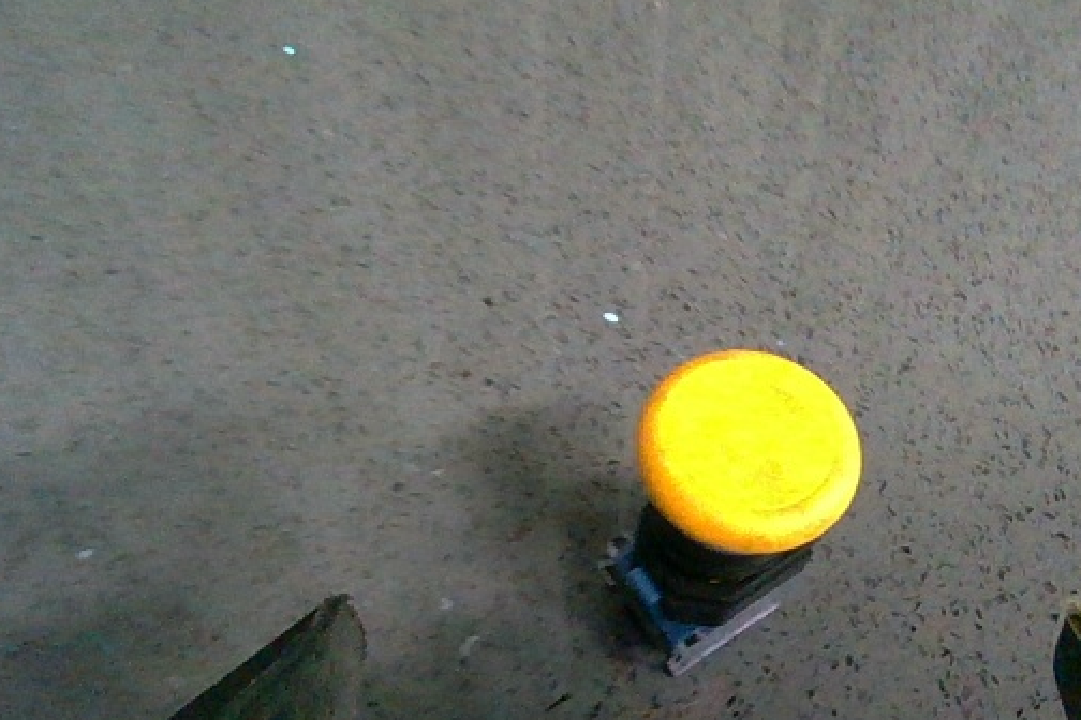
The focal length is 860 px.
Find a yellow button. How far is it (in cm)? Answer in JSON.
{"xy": [749, 451], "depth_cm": 13.3}
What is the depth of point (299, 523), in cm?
20.4
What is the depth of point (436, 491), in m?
0.21
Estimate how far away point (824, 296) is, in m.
0.25
